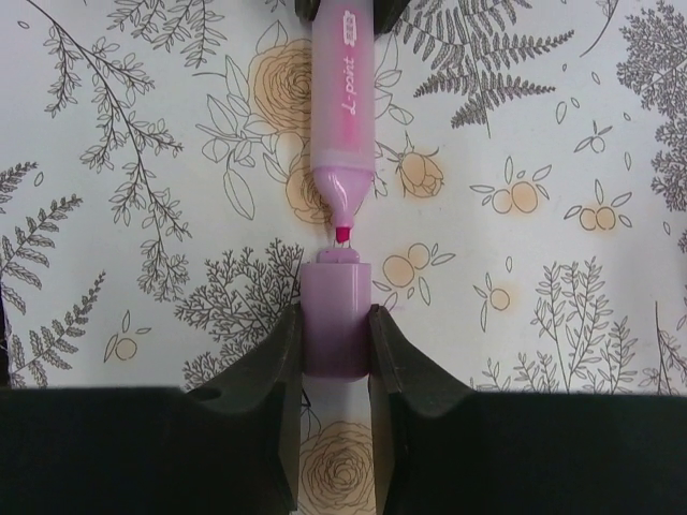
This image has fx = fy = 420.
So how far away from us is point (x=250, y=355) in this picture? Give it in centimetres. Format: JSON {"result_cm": 9.8}
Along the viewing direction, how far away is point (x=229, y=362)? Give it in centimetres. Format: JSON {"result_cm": 15.1}
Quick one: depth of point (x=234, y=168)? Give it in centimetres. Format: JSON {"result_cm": 15.7}
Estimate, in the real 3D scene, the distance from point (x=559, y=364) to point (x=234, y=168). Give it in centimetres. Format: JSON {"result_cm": 14.7}
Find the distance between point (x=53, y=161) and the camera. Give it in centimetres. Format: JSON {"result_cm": 14.9}
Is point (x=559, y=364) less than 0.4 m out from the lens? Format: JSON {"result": true}
